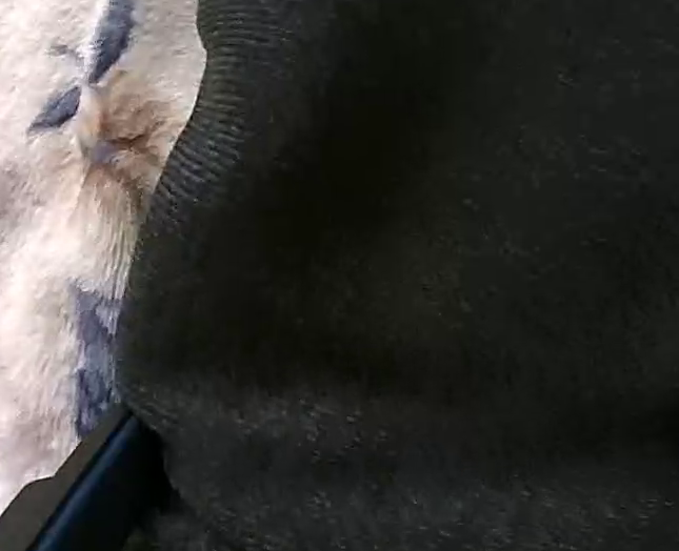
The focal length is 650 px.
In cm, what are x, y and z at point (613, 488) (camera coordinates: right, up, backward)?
(4.2, -3.4, -9.0)

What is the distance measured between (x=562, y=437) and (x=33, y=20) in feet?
0.485

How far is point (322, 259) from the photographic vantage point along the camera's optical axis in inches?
4.00

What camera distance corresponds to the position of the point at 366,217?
0.102 meters

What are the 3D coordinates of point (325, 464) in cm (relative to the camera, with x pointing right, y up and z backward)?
(-0.3, -3.0, -9.8)

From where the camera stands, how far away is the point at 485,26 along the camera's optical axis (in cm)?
10.1

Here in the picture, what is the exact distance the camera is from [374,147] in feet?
0.333

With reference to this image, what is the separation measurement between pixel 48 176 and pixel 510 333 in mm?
99

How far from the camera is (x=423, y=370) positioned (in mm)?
99

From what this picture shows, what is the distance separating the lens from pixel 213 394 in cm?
10.2

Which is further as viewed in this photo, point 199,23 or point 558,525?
point 199,23

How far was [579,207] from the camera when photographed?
95 mm

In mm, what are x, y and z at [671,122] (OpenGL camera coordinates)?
(54, 24, -92)

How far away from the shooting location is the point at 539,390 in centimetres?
9.4

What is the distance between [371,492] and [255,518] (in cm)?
2.0

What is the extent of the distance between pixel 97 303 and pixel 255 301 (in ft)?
0.128

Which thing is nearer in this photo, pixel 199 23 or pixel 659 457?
pixel 659 457

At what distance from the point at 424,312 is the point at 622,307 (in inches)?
1.23

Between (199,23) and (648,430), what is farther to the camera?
(199,23)

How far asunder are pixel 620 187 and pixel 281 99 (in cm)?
5.6

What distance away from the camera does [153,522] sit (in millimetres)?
106
